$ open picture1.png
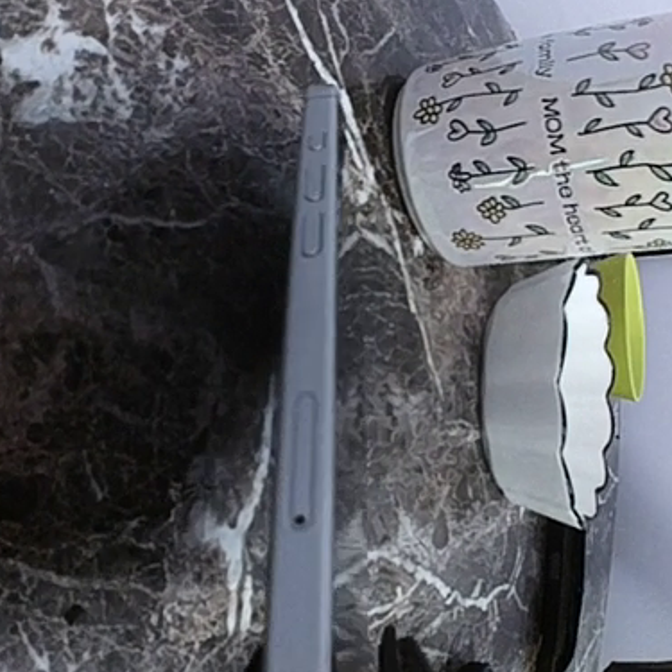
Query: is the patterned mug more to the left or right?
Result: right
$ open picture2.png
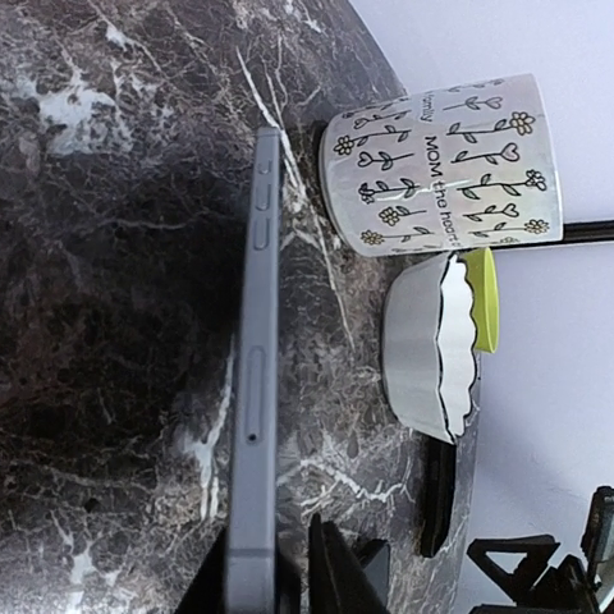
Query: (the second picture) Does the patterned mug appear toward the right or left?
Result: right
